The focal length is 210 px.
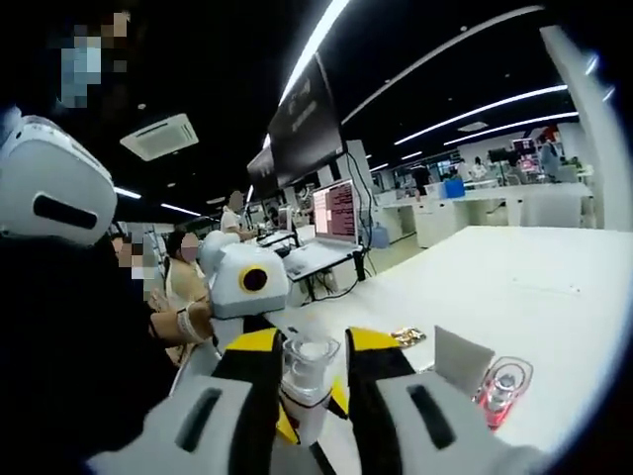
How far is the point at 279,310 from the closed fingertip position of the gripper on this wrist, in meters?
0.091

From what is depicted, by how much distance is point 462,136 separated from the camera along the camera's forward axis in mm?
3893

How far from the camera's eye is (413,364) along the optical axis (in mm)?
284

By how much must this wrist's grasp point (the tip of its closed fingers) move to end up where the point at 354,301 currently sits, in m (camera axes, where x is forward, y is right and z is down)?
(0.473, 0.111, 0.139)

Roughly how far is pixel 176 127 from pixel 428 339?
2890 mm

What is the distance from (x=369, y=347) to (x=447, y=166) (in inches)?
230.49

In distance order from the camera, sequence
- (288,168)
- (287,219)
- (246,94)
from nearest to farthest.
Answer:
(288,168) → (287,219) → (246,94)

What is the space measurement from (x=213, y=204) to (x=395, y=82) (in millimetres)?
4651

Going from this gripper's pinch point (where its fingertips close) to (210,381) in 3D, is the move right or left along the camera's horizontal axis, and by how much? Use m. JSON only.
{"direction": "left", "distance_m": 0.047}

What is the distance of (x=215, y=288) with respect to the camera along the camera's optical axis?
167 mm

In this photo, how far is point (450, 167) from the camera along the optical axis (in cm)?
434.0

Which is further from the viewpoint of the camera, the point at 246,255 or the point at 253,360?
the point at 246,255

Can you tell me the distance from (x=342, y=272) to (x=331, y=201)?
1.550m

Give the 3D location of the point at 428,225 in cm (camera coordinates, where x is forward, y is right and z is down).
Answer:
(269.4, 166.2, -17.1)

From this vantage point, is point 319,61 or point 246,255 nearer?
point 246,255

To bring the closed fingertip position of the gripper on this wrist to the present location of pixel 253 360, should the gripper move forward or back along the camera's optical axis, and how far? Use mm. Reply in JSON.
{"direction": "back", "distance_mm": 56}

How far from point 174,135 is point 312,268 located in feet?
8.698

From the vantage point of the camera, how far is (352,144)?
4629mm

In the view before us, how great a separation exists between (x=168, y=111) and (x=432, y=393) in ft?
8.989

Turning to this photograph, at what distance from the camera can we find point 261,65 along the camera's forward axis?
5.103ft

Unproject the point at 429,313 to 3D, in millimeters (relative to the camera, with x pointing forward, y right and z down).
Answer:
(414, 273, 180)

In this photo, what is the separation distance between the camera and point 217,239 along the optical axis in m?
0.190

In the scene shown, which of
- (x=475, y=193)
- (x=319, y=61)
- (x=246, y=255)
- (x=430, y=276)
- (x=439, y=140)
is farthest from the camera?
(x=439, y=140)

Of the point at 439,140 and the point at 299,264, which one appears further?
the point at 439,140

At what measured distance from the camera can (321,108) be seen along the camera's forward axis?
0.517m

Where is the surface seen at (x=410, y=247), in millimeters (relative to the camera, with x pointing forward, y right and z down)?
(3168, 1594, 181)

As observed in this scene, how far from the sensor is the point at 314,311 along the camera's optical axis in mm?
610
